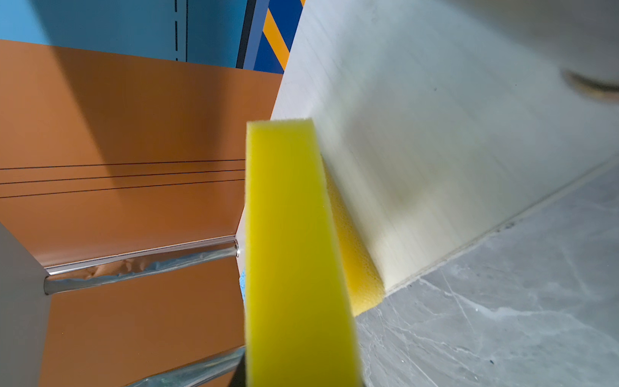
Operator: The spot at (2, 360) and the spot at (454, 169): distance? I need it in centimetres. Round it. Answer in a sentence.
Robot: The distance is about 43cm.
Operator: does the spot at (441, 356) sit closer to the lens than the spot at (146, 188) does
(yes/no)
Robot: Yes
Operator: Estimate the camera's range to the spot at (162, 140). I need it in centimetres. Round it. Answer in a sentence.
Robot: The spot at (162, 140) sits about 41cm away.
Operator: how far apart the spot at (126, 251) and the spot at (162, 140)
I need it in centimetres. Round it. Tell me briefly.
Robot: About 45cm apart.
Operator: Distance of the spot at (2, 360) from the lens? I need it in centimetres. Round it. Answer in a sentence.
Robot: It's about 25cm away.
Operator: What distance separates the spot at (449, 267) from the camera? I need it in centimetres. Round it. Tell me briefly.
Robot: 19cm.
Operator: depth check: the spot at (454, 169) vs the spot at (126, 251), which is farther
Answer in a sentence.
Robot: I think the spot at (126, 251).
